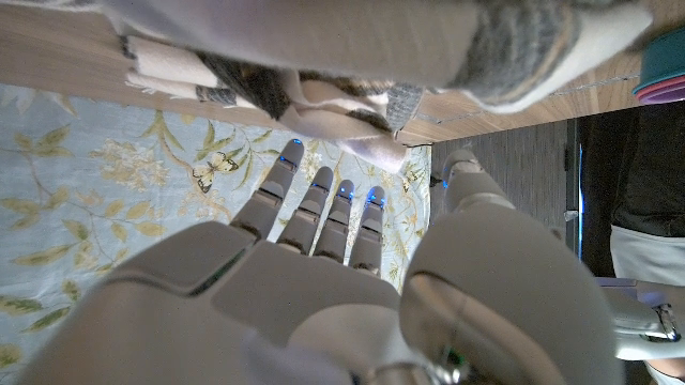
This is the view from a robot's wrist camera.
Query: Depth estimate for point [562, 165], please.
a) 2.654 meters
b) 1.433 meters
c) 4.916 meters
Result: b
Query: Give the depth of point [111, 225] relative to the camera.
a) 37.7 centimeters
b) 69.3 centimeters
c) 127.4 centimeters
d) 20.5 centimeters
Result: a
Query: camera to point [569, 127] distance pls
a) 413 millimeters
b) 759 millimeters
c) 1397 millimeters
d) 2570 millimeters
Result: c
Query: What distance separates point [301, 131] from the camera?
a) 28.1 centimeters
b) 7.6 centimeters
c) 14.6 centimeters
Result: c
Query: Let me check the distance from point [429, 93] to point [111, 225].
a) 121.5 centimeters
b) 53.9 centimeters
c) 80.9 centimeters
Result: b
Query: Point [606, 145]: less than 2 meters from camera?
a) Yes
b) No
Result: a
